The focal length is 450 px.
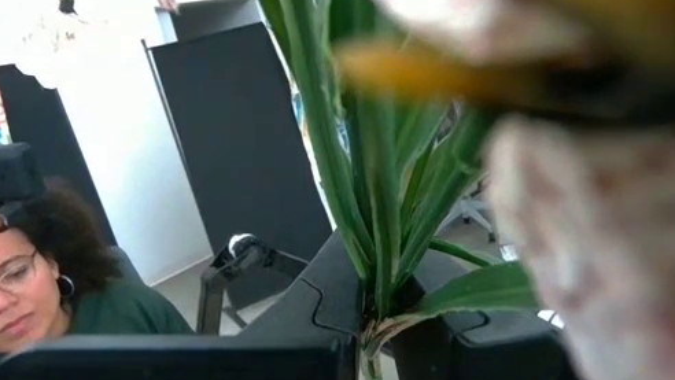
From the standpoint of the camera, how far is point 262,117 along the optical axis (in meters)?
2.609

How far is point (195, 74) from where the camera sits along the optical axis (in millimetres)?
2512

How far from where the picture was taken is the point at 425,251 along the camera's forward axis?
0.086 metres

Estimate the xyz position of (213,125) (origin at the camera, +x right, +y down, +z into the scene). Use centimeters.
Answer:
(-70.5, -36.8, 253.5)

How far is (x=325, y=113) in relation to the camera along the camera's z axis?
7.2 centimetres

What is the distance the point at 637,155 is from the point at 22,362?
0.063 metres

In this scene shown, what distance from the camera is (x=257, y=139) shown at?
260.6 centimetres

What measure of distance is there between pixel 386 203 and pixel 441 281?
0.016 m

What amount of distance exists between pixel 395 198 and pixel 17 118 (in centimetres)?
224.2

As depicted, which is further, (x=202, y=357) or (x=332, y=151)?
(x=332, y=151)

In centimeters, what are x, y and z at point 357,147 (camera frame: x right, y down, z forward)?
(0.3, -0.7, 7.4)

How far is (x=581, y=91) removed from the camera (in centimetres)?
5.2

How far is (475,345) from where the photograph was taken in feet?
0.183

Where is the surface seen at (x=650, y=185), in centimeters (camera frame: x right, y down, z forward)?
(3.5, 0.0, 5.0)

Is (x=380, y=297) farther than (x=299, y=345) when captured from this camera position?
Yes

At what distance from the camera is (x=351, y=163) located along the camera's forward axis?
0.076 metres

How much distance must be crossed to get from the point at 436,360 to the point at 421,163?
0.030 metres

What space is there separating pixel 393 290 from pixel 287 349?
48 millimetres

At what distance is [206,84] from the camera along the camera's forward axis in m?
2.524

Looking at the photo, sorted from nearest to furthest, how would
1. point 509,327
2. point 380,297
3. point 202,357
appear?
point 202,357, point 509,327, point 380,297

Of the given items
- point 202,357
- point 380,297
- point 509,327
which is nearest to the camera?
point 202,357

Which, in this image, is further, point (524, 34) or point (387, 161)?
point (387, 161)
